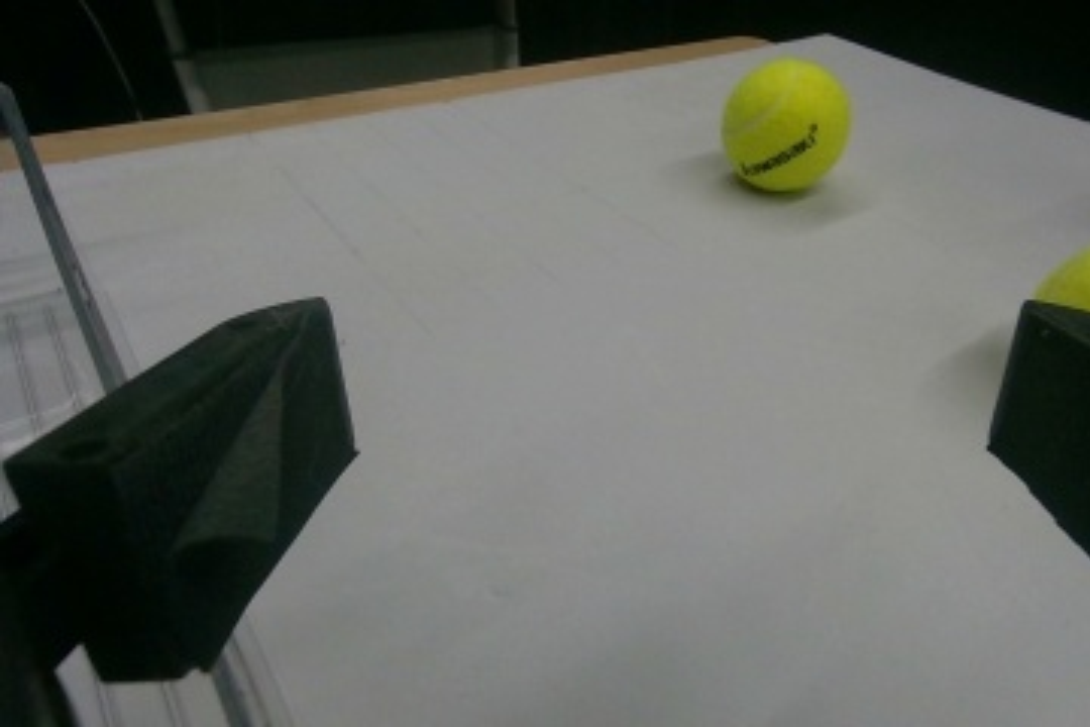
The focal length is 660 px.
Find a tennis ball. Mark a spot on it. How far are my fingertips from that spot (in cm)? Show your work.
Where the fingertips would meet: at (671, 335), depth ≈ 10.8 cm
Tennis ball: at (785, 113), depth ≈ 32.0 cm
Forward = object depth − fingertip depth = 32.0 − 10.8 = 21.2 cm
Right of the fingertips ≈ 6.5 cm
Down from the fingertips ≈ -11.7 cm
Total distance = √(forward² + right² + down²) = √(21.2² + 6.5² + (-11.7)²) = 25.1 cm
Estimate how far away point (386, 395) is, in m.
0.217
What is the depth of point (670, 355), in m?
0.246
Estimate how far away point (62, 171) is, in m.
0.316
